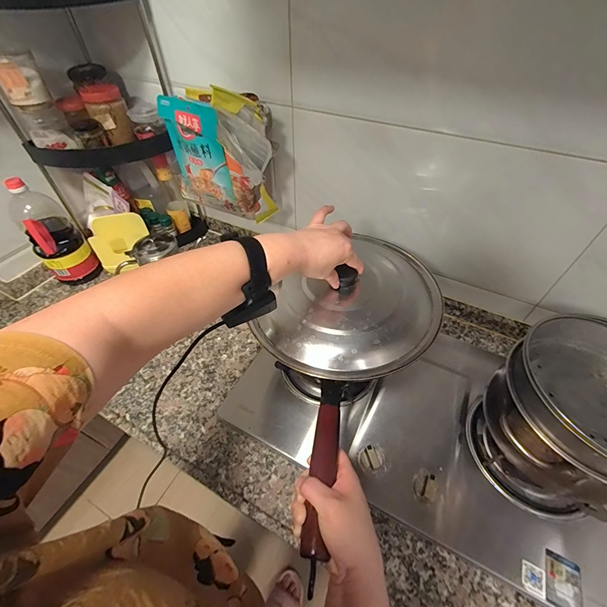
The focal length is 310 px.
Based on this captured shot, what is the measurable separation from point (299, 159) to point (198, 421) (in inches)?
24.44

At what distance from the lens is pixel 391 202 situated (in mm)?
719

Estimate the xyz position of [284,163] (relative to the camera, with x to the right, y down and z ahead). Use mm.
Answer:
(-44, -337, 738)

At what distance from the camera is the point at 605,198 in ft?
1.663

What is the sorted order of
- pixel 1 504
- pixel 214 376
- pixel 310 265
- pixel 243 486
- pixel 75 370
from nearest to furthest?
pixel 1 504
pixel 75 370
pixel 310 265
pixel 243 486
pixel 214 376

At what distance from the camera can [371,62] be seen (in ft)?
1.906

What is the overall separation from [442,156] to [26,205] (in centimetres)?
94.7

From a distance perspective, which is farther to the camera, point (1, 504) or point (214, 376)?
point (214, 376)

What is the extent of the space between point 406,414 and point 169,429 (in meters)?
0.471

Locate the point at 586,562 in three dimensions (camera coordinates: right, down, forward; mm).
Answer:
(456, 416, 495)

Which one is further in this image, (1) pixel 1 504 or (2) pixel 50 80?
(2) pixel 50 80

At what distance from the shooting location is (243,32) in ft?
2.555

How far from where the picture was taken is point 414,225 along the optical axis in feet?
2.342

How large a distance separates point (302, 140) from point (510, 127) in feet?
1.320

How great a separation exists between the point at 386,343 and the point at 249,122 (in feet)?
1.654

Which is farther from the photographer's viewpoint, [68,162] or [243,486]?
[68,162]

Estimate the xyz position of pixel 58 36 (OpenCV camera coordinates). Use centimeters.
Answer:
(-50.8, -55.4, 63.8)

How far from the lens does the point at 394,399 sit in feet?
2.074

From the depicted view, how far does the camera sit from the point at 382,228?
29.47 inches

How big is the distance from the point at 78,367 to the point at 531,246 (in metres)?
0.741

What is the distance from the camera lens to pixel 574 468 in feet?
1.286

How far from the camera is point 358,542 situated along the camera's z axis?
11.20 inches

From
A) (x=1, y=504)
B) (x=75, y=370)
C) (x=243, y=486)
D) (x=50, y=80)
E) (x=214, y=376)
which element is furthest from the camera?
(x=50, y=80)
